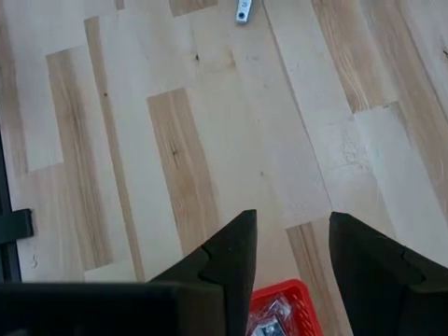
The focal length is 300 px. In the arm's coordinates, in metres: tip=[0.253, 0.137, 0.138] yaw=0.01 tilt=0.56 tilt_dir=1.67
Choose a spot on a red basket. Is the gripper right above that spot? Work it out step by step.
Red basket: at (292, 287)
Going straight down, the gripper lands at: (287, 225)
Offset right in the picture ≈ 0.002 m
Offset up in the picture ≈ -0.042 m
Picture right, in the arm's axes = (cos(yaw), sin(yaw)) = (cos(0.01), sin(0.01)) = (1.000, 0.010)
Picture up, in the arm's axes = (-sin(yaw), cos(yaw)) = (-0.010, 1.000)
Move = offset right × picture right + offset up × picture up = 0.002 × (1.000, 0.010) + (-0.042) × (-0.010, 1.000) = (0.002, -0.042) m
Goal = tip + move = (0.253, 0.137) + (0.002, -0.042) = (0.255, 0.095) m
Length of the move = √(0.002² + (-0.042)²) = 0.042 m
Lined up (within 0.02 m)? 0.042 ≥ 0.02, so no
